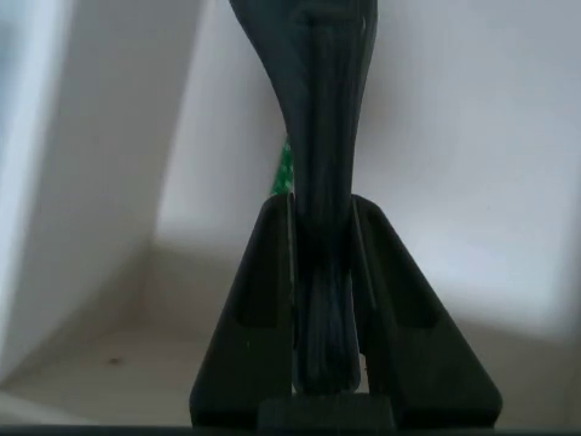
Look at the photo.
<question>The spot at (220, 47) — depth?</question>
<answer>30.3 cm</answer>
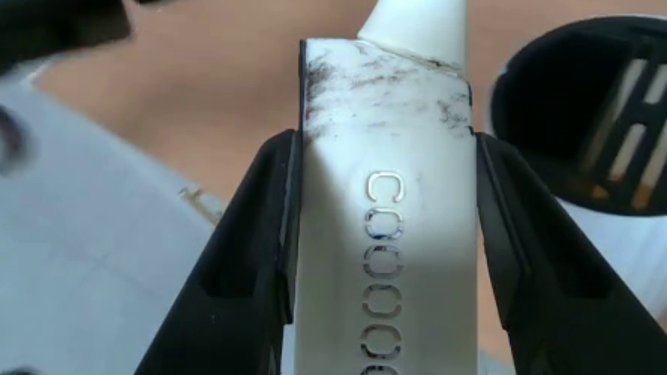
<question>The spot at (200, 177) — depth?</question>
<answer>62.6 cm</answer>
